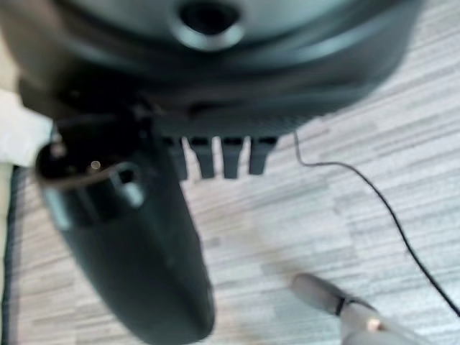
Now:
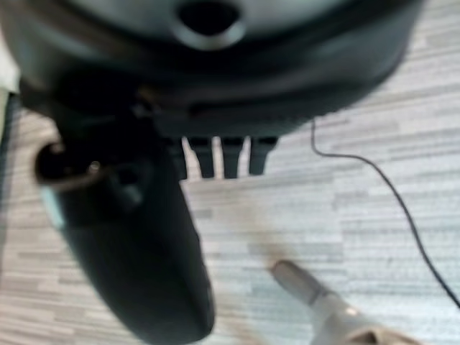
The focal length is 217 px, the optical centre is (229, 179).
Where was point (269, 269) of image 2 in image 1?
[287, 287]
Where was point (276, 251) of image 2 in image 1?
[290, 267]
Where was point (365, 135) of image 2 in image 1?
[348, 139]
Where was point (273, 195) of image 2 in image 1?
[275, 211]
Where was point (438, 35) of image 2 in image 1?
hidden
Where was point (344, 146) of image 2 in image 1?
[331, 152]
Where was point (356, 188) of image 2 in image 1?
[353, 189]
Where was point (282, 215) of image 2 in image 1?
[289, 230]
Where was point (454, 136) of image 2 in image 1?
[431, 122]
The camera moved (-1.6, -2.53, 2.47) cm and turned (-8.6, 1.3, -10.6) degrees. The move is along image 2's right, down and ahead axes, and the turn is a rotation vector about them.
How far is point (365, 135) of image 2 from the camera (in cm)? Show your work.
Same point in image 1: (348, 139)
Lens distortion: small
Without the rotation = (348, 139) rotated by (8.6, -1.3, 10.6) degrees = (354, 128)
Disparity in x = 354 − 365 = -11 px
Pixels from centre = 354 − 229 = 125 px
Depth = (focal length × move right − pixels from centre × move ahead) / disparity = (217 × (-1.6) − 125 × 2.47) / (-11) = (-347.2 − 308.75) / (-11) = -655.95 / (-11) = 59.6 cm
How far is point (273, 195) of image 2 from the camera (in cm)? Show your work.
Same point in image 1: (275, 211)
Lens distortion: small
Without the rotation = (275, 211) rotated by (8.6, -1.3, 10.6) degrees = (266, 186)
Disparity in y = 186 − 195 = -9 px, too small to triangulate
Estimated depth ≈ 63.5 cm
